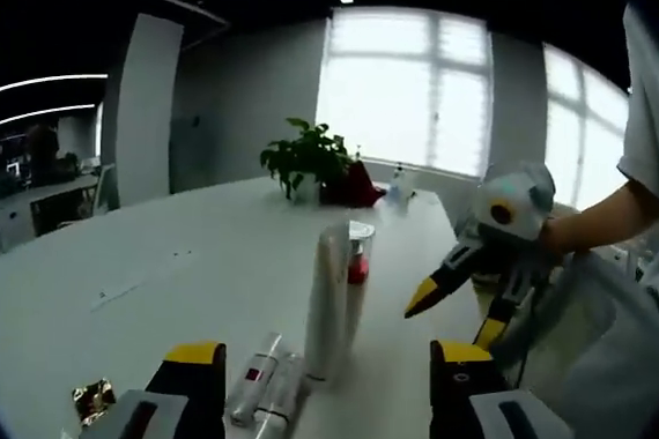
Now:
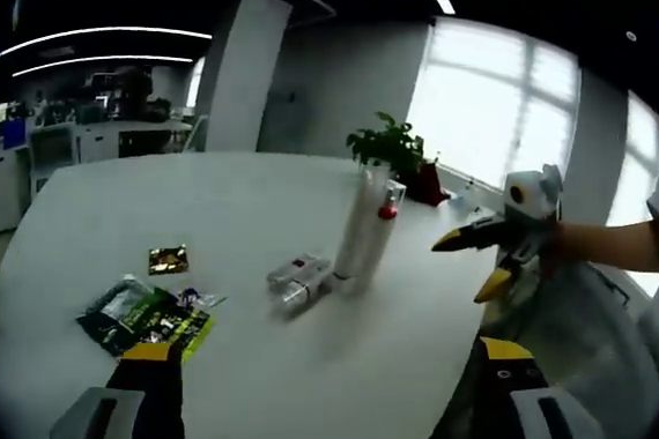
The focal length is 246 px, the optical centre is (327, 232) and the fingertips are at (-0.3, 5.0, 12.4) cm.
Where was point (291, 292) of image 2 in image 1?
[262, 429]
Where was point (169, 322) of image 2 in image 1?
out of view
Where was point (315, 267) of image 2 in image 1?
[277, 373]
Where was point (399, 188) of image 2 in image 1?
[367, 236]
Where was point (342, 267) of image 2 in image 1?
[319, 367]
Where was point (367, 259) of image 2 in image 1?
[344, 341]
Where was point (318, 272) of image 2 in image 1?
[285, 379]
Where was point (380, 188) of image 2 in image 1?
[344, 243]
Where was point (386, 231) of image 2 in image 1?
[359, 296]
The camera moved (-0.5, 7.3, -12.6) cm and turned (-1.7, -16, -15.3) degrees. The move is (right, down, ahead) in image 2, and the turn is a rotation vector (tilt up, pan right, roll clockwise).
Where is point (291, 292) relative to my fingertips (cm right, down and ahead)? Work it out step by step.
In image 1: (262, 429)
Lens distortion: too large to triangulate
Estimated depth ≈ 29.7 cm
Right of the camera ≈ -4.6 cm
Down from the camera ≈ 7.5 cm
Offset = (right, down, depth) - fingertips = (-4.6, 7.5, 29.7) - (-0.3, 5.0, 12.4) = (-4.3, 2.5, 17.3) cm
Is that point where the fingertips would close? no
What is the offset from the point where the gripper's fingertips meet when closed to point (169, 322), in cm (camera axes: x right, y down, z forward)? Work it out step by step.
In image 1: out of view, so can't triangulate
Estimated depth ≈ 22.0 cm
Right of the camera ≈ -17.8 cm
Down from the camera ≈ 10.2 cm
Offset = (right, down, depth) - fingertips = (-17.8, 10.2, 22.0) - (-0.3, 5.0, 12.4) = (-17.5, 5.2, 9.6) cm
Is that point where the fingertips would close? no
